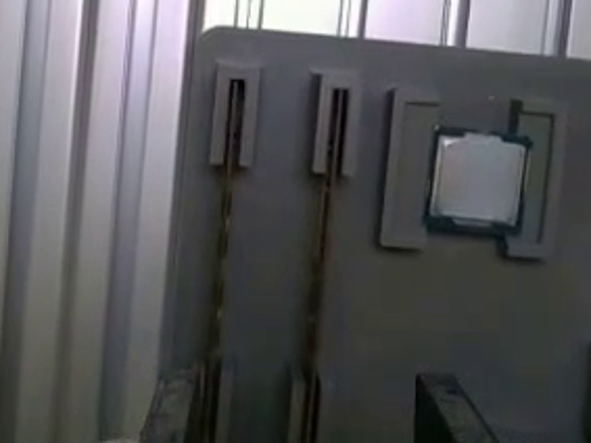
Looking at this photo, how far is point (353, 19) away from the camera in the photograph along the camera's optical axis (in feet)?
1.007

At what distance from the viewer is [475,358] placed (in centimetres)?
32.4

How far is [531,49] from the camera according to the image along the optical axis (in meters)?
0.314

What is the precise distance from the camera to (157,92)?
12.04 inches

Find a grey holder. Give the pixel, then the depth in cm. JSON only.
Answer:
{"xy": [416, 318], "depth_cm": 32.0}

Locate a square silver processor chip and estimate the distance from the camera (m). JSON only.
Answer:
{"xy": [481, 180], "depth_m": 0.303}

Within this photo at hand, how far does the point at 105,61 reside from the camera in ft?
0.993

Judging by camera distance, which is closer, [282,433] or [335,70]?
[335,70]

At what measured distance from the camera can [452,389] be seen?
14.5 cm

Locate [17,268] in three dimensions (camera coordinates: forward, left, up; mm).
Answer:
(311, 106, -18)

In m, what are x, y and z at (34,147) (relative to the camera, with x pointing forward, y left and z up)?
(0.305, 0.098, 0.028)

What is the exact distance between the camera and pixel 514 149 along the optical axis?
30.2cm

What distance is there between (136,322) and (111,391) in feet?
0.094

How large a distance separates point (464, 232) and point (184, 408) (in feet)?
0.646

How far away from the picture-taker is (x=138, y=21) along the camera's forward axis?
0.301 metres

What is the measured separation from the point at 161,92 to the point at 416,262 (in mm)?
115

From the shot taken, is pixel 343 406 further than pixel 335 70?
Yes

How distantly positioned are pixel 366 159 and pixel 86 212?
107 millimetres
